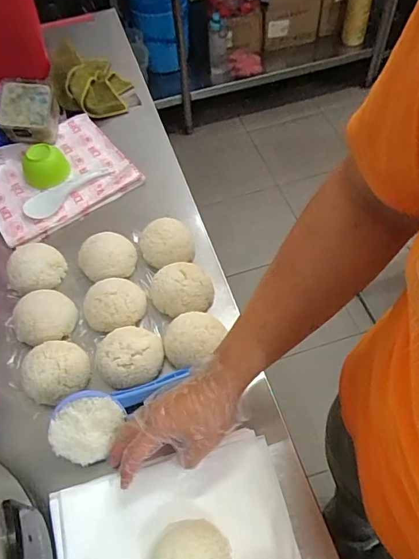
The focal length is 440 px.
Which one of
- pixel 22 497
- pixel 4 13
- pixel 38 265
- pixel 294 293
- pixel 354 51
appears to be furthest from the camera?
pixel 354 51

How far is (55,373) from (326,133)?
1.877 meters

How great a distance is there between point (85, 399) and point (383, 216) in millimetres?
397

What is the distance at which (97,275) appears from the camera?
714 millimetres

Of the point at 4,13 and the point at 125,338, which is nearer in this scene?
the point at 125,338

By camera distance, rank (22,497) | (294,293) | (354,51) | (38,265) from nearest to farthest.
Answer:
1. (294,293)
2. (22,497)
3. (38,265)
4. (354,51)

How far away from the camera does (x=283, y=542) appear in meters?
0.506

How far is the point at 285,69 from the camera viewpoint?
2.154 metres

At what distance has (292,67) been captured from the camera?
2158 millimetres

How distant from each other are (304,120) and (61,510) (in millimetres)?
2079

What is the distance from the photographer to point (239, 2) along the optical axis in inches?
79.69

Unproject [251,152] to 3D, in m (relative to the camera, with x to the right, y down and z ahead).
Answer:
(0.190, -0.570, 2.091)

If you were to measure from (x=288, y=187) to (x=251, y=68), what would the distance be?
1.927 feet

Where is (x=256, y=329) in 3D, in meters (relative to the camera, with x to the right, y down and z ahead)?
(0.051, 0.056, 0.479)

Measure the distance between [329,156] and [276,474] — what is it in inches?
69.59

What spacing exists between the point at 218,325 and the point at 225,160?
5.037 ft

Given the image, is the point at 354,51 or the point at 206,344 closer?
the point at 206,344

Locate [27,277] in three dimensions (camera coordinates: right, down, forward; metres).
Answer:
(-0.291, -0.002, 0.708)

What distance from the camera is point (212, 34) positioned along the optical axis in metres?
2.004

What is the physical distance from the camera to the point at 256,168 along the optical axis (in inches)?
80.02

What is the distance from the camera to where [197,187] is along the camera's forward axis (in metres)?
1.940

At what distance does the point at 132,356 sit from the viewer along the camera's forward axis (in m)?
0.611

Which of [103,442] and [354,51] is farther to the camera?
[354,51]
